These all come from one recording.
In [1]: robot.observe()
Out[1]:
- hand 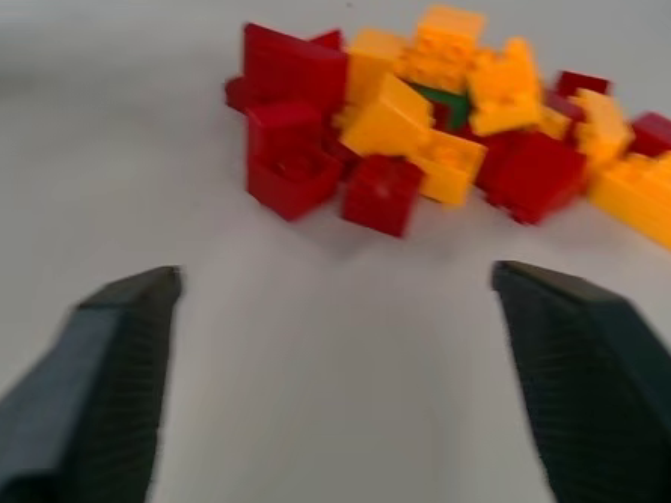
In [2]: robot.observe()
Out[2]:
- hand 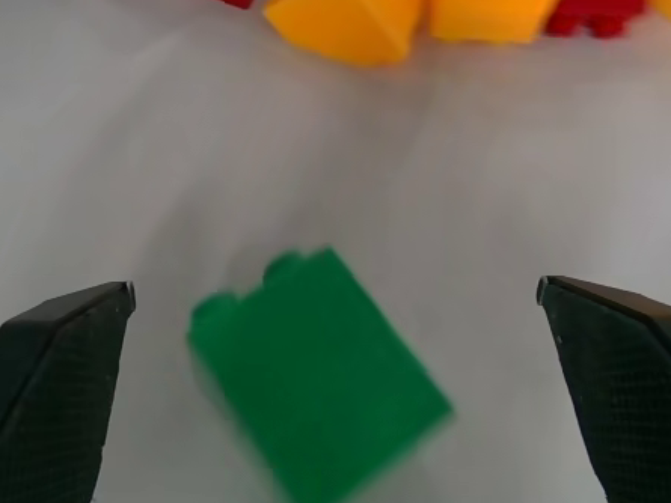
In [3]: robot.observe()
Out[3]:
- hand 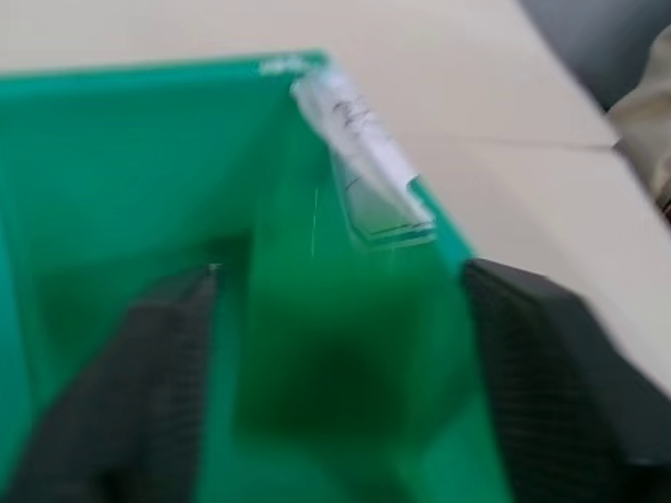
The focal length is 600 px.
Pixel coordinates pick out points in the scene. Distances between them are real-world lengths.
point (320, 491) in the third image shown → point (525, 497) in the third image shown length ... 111 millimetres
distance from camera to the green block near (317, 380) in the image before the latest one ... 103 millimetres
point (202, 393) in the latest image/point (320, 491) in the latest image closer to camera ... Point (202, 393) in the latest image
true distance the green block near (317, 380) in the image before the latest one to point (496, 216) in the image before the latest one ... 73 millimetres
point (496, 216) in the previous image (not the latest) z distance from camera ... 152 millimetres
